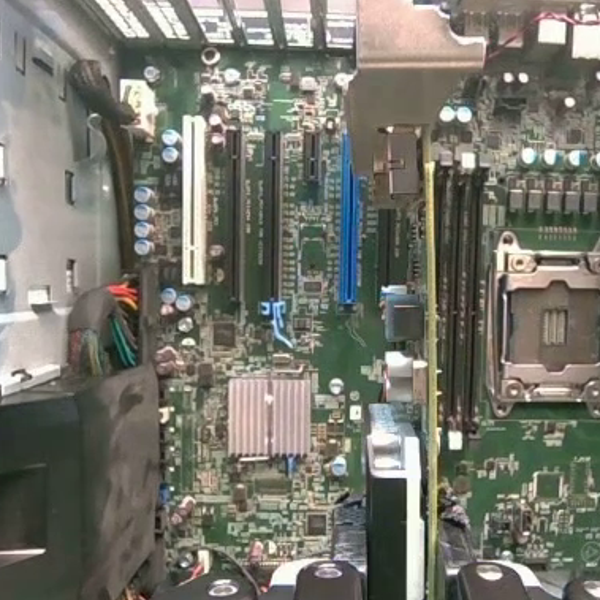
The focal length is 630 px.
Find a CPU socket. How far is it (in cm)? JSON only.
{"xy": [553, 309], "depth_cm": 34.4}
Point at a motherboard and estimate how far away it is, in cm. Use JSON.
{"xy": [570, 163], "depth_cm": 33.5}
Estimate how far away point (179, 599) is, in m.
0.095
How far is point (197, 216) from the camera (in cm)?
32.1
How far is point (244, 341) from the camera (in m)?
0.338
